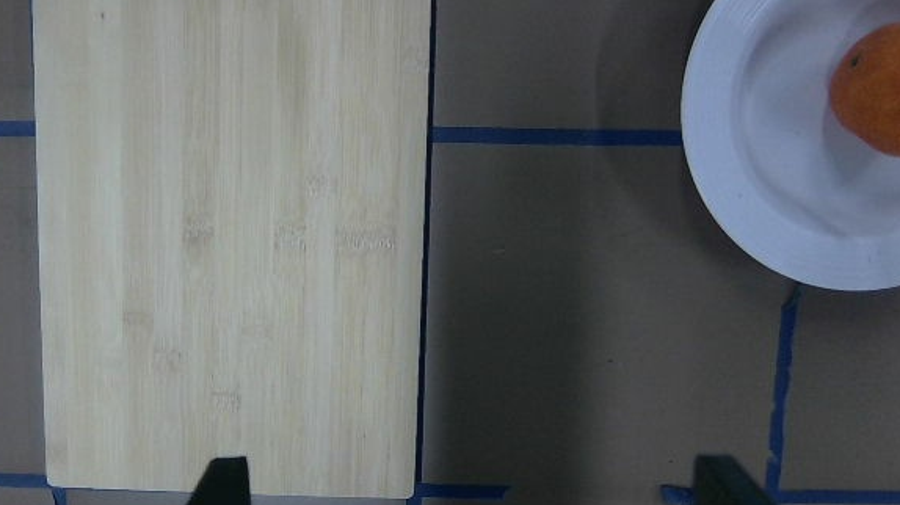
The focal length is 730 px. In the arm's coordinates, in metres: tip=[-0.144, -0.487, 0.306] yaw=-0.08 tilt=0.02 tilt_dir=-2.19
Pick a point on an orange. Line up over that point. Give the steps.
Orange: at (869, 77)
Where the gripper would land: (433, 246)
Gap right in the picture ≈ 0.243 m
Gap up in the picture ≈ 0.103 m
Picture right, in the arm's axes = (cos(yaw), sin(yaw)) = (cos(-0.08), sin(-0.08)) = (0.997, -0.080)
Picture up, in the arm's axes = (-sin(yaw), cos(yaw)) = (0.080, 0.997)
Move = gap right × picture right + gap up × picture up = 0.243 × (0.997, -0.080) + 0.103 × (0.080, 0.997) = (0.251, 0.083) m
New position = tip + move = (-0.144, -0.487) + (0.251, 0.083) = (0.107, -0.404) m
Distance to move = √(0.251² + 0.083²) = 0.264 m
Lined up before the move (within 0.02 m)? 0.264 ≥ 0.02, so no
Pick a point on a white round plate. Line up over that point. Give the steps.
White round plate: at (797, 188)
Where the gripper would land: (433, 246)
Gap right in the picture ≈ 0.227 m
Gap up in the picture ≈ 0.036 m
Picture right, in the arm's axes = (cos(yaw), sin(yaw)) = (cos(-0.08), sin(-0.08)) = (0.997, -0.080)
Picture up, in the arm's axes = (-sin(yaw), cos(yaw)) = (0.080, 0.997)
Move = gap right × picture right + gap up × picture up = 0.227 × (0.997, -0.080) + 0.036 × (0.080, 0.997) = (0.229, 0.018) m
New position = tip + move = (-0.144, -0.487) + (0.229, 0.018) = (0.085, -0.469) m
Distance to move = √(0.229² + 0.018²) = 0.230 m
Lined up before the move (within 0.02 m)? 0.230 ≥ 0.02, so no
